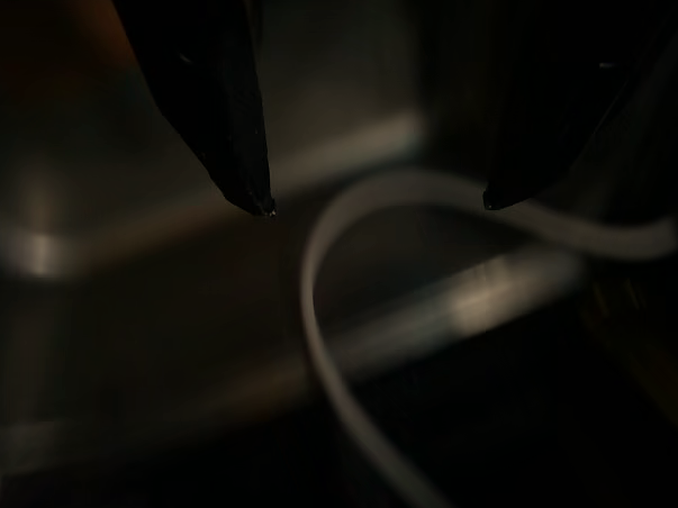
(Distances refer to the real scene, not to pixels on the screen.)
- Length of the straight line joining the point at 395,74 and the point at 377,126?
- 5.2 cm.
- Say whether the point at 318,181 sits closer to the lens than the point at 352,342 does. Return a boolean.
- False
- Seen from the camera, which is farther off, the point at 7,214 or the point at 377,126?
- The point at 377,126.
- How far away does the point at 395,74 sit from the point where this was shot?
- 43.7 cm.
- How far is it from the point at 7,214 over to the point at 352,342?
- 29.9 cm.
